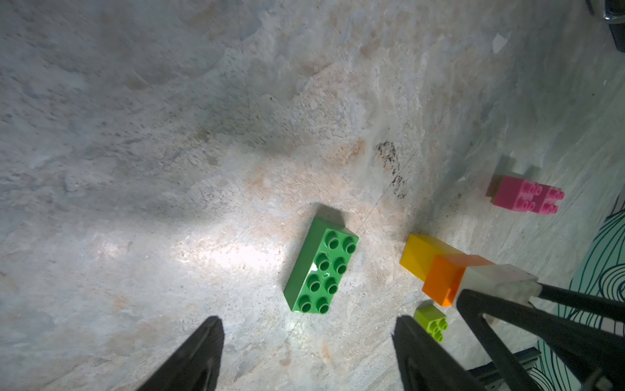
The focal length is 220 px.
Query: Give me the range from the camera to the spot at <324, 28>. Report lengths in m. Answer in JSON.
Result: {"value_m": 0.129}
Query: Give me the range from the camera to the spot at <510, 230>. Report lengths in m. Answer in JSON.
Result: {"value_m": 0.304}
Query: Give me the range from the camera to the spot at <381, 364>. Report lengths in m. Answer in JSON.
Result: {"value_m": 0.269}
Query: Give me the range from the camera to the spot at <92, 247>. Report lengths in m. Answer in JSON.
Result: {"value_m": 0.114}
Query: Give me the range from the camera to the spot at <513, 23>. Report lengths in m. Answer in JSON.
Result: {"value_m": 0.190}
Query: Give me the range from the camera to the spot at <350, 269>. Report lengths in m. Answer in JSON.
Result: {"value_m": 0.198}
